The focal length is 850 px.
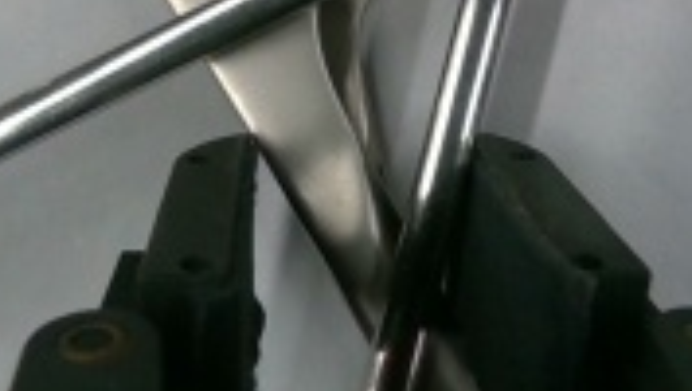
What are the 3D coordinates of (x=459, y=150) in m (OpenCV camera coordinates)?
(0.012, -0.005, 0.095)

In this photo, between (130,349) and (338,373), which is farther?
(338,373)

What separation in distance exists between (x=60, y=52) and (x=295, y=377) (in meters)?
0.059

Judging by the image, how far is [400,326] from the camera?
0.307ft

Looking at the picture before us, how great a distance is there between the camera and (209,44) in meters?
0.088

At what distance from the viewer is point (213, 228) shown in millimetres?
79

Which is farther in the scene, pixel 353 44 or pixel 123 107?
pixel 123 107

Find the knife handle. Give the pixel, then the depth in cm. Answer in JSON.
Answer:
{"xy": [338, 193], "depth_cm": 9.3}

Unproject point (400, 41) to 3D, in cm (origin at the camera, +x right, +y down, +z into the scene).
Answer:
(0.7, -2.0, 11.1)

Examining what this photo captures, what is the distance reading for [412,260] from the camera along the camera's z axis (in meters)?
0.093

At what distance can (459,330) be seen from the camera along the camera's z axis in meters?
0.094

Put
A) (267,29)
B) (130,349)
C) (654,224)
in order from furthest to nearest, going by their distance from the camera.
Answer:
(654,224)
(267,29)
(130,349)

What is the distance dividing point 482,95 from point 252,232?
3.3 cm

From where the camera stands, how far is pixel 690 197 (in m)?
0.111

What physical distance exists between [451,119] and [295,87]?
18 mm

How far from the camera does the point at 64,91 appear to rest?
0.300ft

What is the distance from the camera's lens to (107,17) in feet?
0.397

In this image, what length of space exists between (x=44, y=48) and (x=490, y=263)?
76 mm
